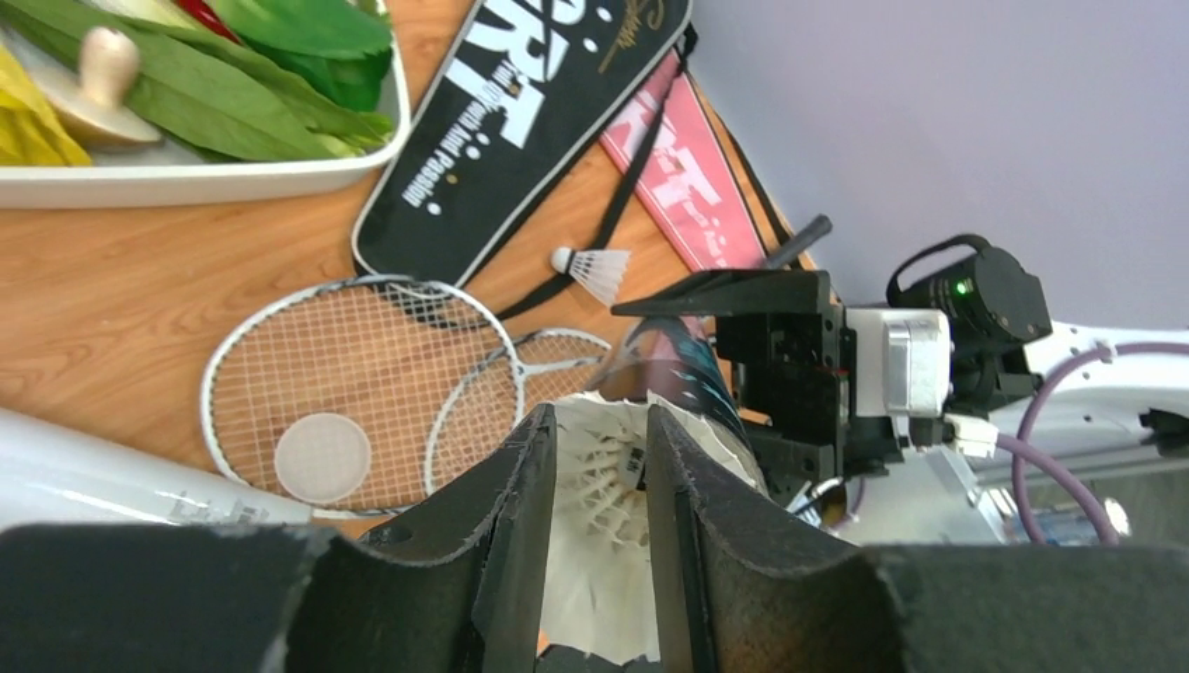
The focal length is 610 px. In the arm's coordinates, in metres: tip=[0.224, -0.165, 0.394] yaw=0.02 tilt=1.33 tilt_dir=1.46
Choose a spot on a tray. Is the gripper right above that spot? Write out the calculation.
Tray: pixel (159, 175)
Spot straight below the gripper: (358, 539)
Gap right in the picture ≈ -0.174 m
Gap up in the picture ≈ 0.213 m
Picture right, in the arm's axes = (cos(yaw), sin(yaw)) = (cos(0.02), sin(0.02)) = (1.000, 0.020)
Picture up, in the arm's axes = (-sin(yaw), cos(yaw)) = (-0.020, 1.000)
Move = gap right × picture right + gap up × picture up = -0.174 × (1.000, 0.020) + 0.213 × (-0.020, 1.000) = (-0.178, 0.210) m
Goal = tip + move = (0.224, -0.165) + (-0.178, 0.210) = (0.046, 0.045) m
Distance to move = √((-0.178)² + 0.210²) = 0.275 m
Lined up (within 0.02 m)? 0.275 ≥ 0.02, so no
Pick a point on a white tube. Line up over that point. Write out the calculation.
White tube: pixel (76, 477)
Spot straight below the gripper: (358, 539)
Gap right in the picture ≈ -0.167 m
Gap up in the picture ≈ 0.018 m
Picture right, in the arm's axes = (cos(yaw), sin(yaw)) = (cos(0.02), sin(0.02)) = (1.000, 0.020)
Picture up, in the arm's axes = (-sin(yaw), cos(yaw)) = (-0.020, 1.000)
Move = gap right × picture right + gap up × picture up = -0.167 × (1.000, 0.020) + 0.018 × (-0.020, 1.000) = (-0.167, 0.015) m
Goal = tip + move = (0.224, -0.165) + (-0.167, 0.015) = (0.057, -0.150) m
Distance to move = √((-0.167)² + 0.015²) = 0.168 m
Lined up before the move (within 0.02 m)? 0.168 ≥ 0.02, so no
